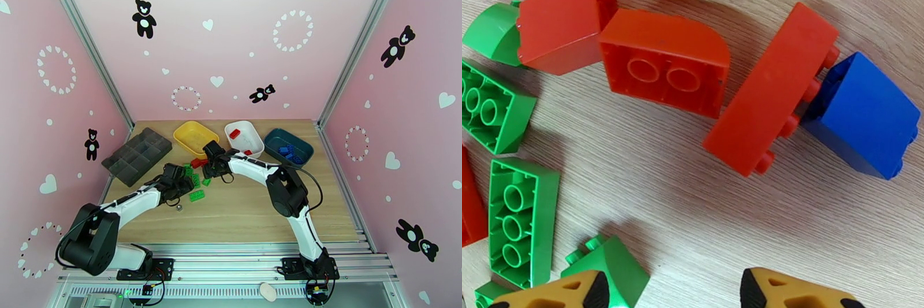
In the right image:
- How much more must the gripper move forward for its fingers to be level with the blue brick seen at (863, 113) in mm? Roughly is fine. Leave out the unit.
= 23
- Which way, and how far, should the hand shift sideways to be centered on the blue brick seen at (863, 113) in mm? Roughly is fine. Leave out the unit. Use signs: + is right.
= 66
